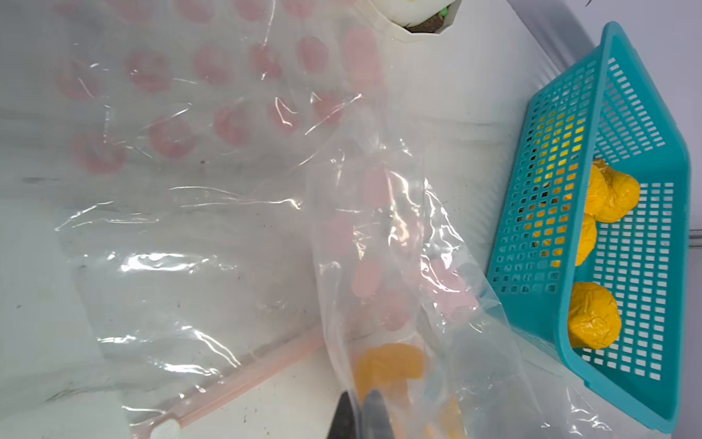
Prompt: Going by depth from the camera, is point (11, 345) the nearer one relative to the white slider at pixel (165, 432)?
A: No
B: Yes
Response: B

Prompt: Could you check which is nearer to the camera, point (620, 64) or the pink zip strip at pixel (229, 390)?
A: point (620, 64)
B: the pink zip strip at pixel (229, 390)
Response: B

Prompt: Check which of point (193, 138) and point (13, 251) is farther from the camera.
A: point (13, 251)
B: point (193, 138)
Response: B

Prompt: Tell me the distance from the camera to point (258, 97).
A: 5.9 inches
B: 30.7 inches
C: 10.3 inches
D: 17.8 inches
Response: C

